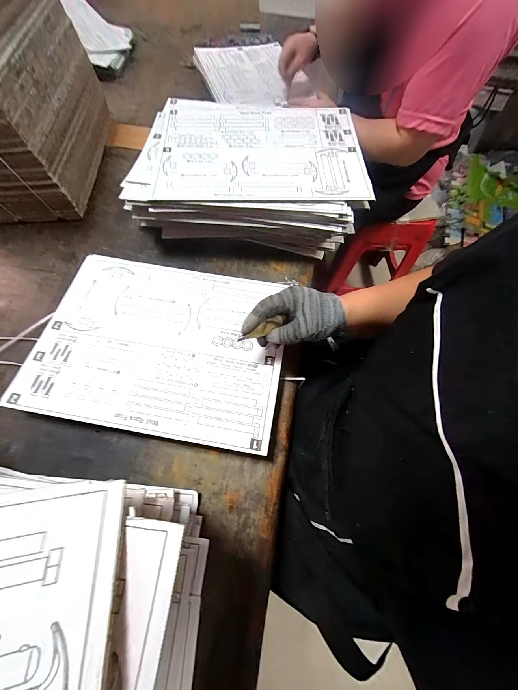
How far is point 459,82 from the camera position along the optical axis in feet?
1.544

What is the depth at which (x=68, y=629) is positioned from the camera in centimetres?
13.3

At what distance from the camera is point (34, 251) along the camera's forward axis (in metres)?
0.510

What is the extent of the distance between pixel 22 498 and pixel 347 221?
506 mm

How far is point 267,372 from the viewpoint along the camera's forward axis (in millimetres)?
375

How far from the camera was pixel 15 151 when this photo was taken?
415 millimetres

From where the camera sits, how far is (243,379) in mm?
371

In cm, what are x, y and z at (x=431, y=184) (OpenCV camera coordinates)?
(50.7, -47.3, 73.3)

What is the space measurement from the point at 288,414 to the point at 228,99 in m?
0.854

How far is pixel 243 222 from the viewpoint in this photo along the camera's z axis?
438mm

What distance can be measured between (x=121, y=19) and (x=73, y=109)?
1.645 m

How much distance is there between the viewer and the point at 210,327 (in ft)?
1.329

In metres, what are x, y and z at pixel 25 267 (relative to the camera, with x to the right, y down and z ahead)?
(-0.465, -0.155, 0.495)

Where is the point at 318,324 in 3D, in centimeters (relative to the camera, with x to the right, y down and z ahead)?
(7.4, -2.5, 31.0)

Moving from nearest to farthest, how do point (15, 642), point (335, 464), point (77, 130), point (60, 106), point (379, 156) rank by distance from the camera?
1. point (15, 642)
2. point (335, 464)
3. point (60, 106)
4. point (77, 130)
5. point (379, 156)

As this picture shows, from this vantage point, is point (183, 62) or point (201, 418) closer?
point (201, 418)

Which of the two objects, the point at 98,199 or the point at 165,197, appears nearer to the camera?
the point at 165,197

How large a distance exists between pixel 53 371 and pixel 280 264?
1.398ft

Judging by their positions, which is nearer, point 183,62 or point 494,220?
point 183,62

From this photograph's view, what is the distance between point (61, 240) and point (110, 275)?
0.614ft

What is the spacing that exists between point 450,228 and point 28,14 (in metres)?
1.640

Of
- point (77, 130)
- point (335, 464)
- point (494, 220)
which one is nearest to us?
point (335, 464)

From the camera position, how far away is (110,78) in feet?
2.604
